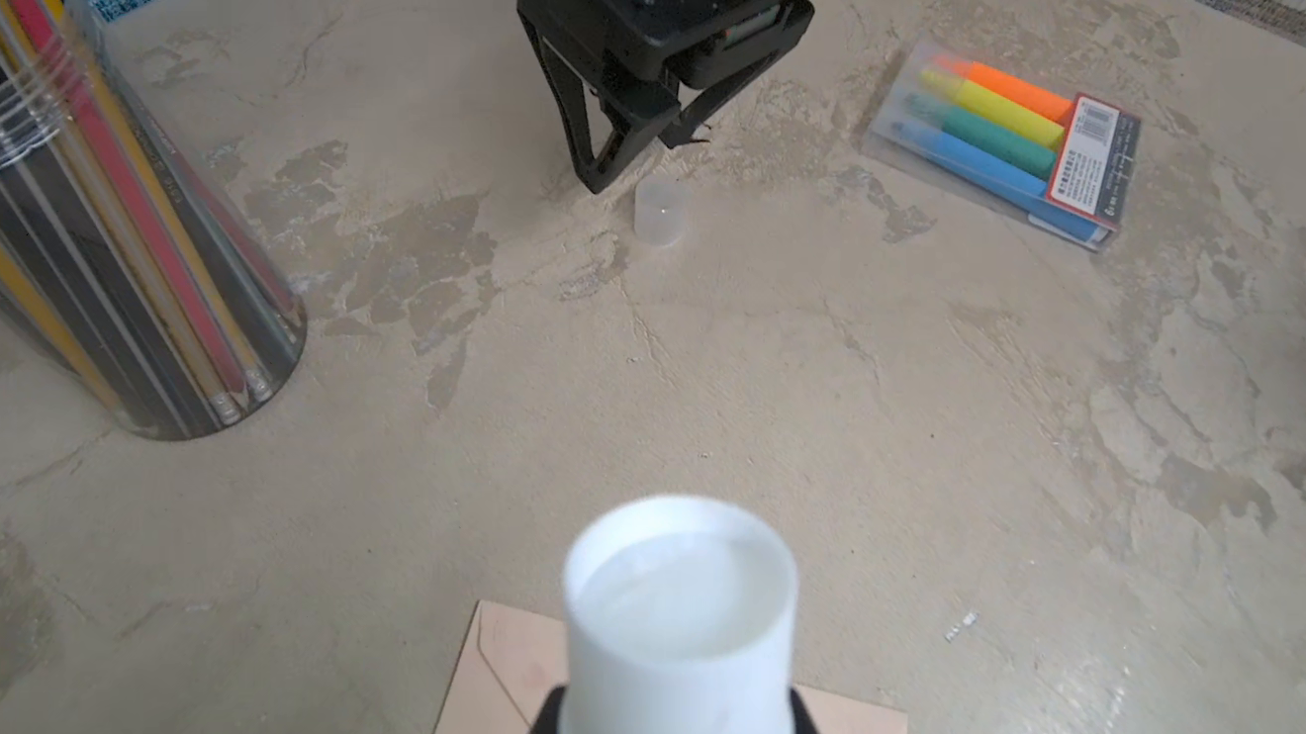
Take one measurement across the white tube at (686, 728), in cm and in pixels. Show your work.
Real span ≈ 2.4 cm
Endpoints: (558, 725), (791, 732)
Span in pixels = sqrt((791 - 558)^2 + (732 - 725)^2) = 233 px
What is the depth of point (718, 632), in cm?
6.1
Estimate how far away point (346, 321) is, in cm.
31.0
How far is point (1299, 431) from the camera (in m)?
0.305
